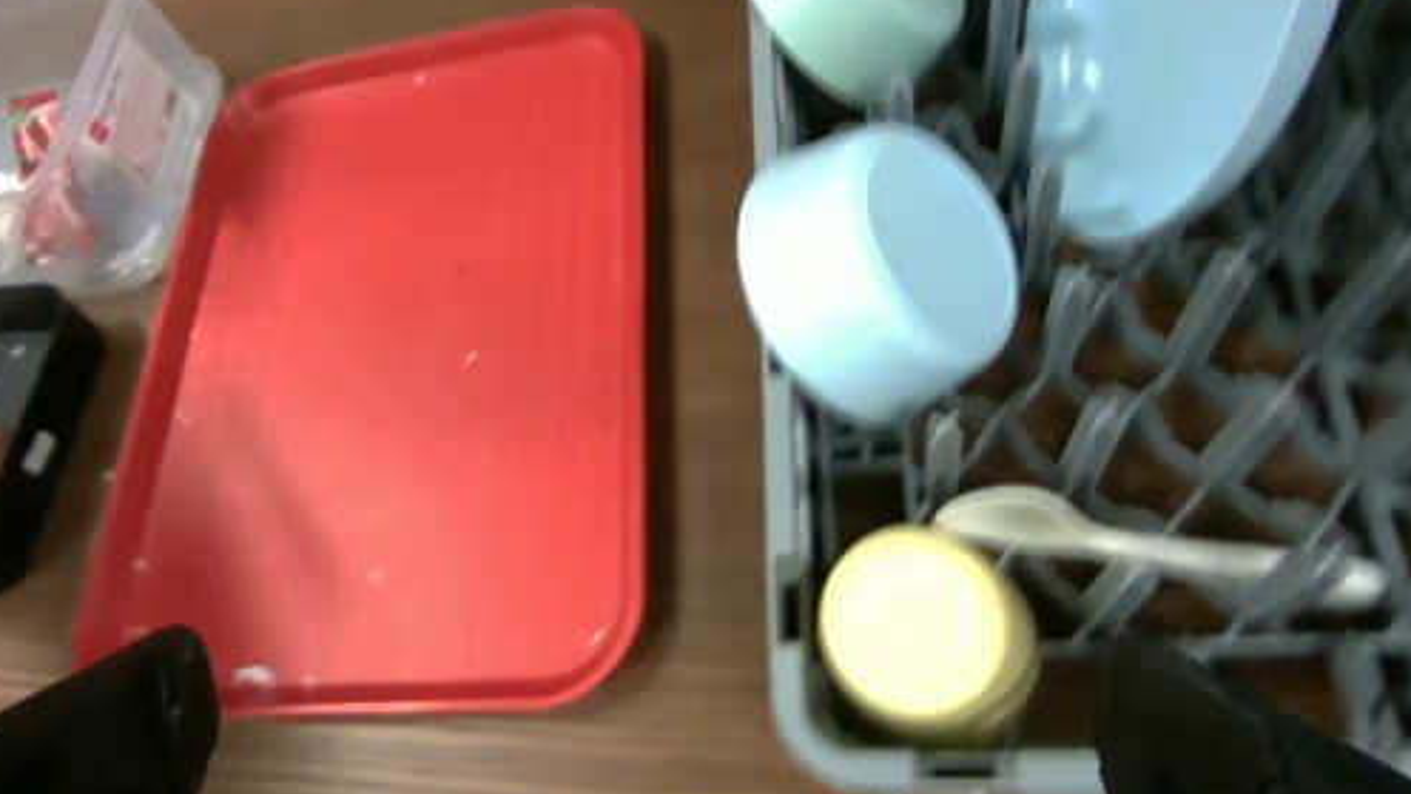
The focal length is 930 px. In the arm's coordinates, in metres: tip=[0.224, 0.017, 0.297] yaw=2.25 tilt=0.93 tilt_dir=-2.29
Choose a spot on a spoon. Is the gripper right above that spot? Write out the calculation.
Spoon: at (1162, 550)
Going straight down, the gripper lands at: (813, 772)
Offset right in the picture ≈ 0.128 m
Offset up in the picture ≈ 0.075 m
Picture right, in the arm's axes = (cos(yaw), sin(yaw)) = (cos(2.25), sin(2.25)) = (-0.628, 0.778)
Picture up, in the arm's axes = (-sin(yaw), cos(yaw)) = (-0.778, -0.628)
Move = offset right × picture right + offset up × picture up = 0.128 × (-0.628, 0.778) + 0.075 × (-0.778, -0.628) = (-0.139, 0.052) m
Goal = tip + move = (0.224, 0.017) + (-0.139, 0.052) = (0.085, 0.069) m
Distance to move = √((-0.139)² + 0.052²) = 0.148 m
Lined up (within 0.02 m)? 0.148 ≥ 0.02, so no
